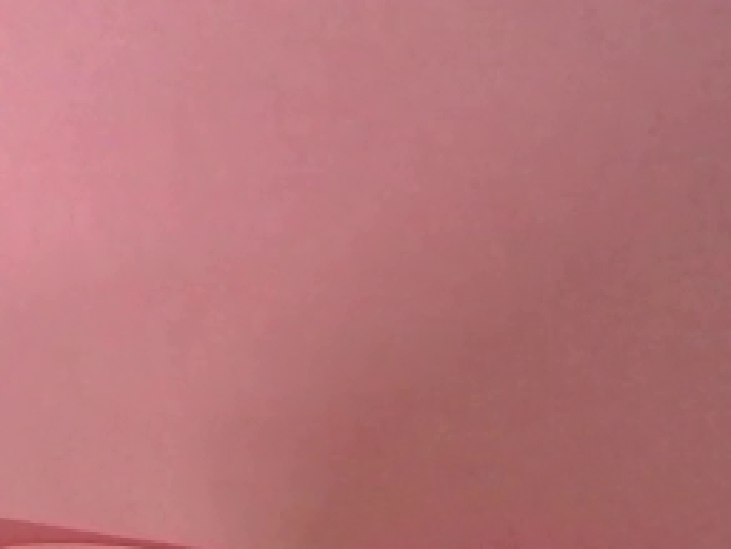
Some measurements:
Question: How far would I have to move to get from the point at 464,204 to the point at 432,333 in a straight line, in cm?
Answer: around 0.9cm

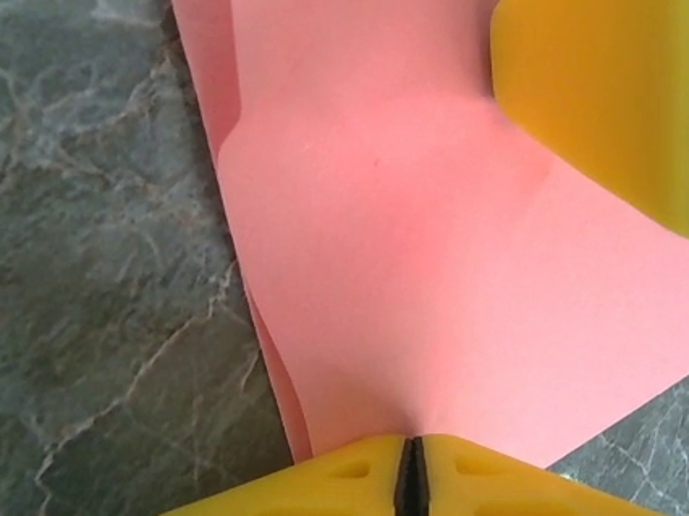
Question: How far would I have to move to get from the point at 471,346 to the point at 207,49 in a straight line, in cm?
Answer: around 5.6cm

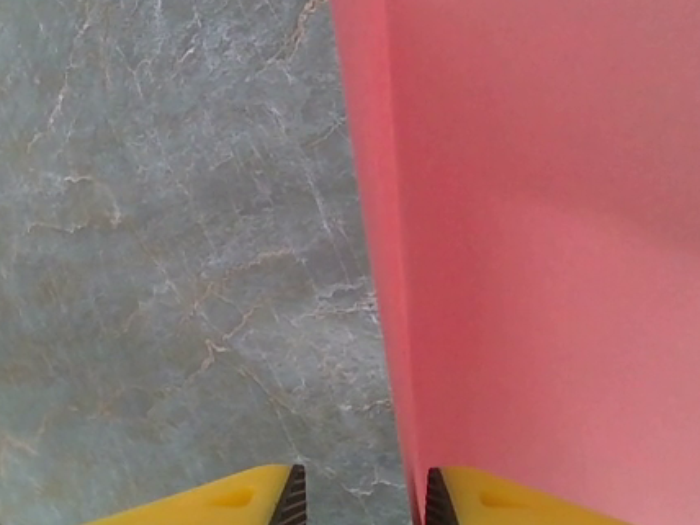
Question: How far would I have to move to get from the point at 347,458 to the point at 401,357 in a straight line, in cm?
Answer: around 5.2cm

